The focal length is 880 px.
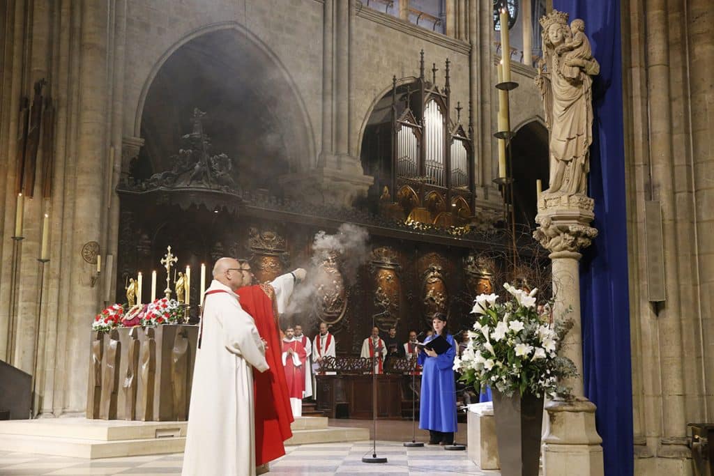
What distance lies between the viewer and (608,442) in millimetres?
6520

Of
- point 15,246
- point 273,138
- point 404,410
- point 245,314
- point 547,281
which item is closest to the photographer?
point 245,314

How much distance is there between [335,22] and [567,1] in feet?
43.0

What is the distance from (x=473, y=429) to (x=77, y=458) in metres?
3.98

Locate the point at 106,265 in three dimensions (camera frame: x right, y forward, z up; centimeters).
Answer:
(-401, 1416, -45)

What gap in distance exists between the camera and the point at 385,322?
19.0m

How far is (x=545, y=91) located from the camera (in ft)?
23.0

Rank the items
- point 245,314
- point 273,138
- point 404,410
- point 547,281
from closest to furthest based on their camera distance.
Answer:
point 245,314 < point 547,281 < point 404,410 < point 273,138

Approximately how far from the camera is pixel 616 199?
22.4ft

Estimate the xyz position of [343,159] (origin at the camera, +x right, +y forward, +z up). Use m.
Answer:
(-0.30, 19.31, 1.72)

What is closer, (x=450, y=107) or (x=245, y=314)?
(x=245, y=314)

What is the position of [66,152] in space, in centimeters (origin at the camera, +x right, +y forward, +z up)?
(-460, 1401, 136)

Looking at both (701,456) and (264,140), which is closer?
(701,456)

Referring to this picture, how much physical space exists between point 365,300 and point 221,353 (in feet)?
41.2

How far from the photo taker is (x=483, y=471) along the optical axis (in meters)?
7.90

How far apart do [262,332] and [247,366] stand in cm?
67

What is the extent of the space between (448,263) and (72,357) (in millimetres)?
9562

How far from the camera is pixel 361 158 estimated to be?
2139cm

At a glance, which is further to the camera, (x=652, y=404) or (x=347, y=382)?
(x=347, y=382)

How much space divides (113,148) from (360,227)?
5.59 m

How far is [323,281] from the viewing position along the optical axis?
1795cm

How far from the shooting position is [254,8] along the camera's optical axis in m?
18.7

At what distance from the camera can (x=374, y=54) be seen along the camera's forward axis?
20.8 meters
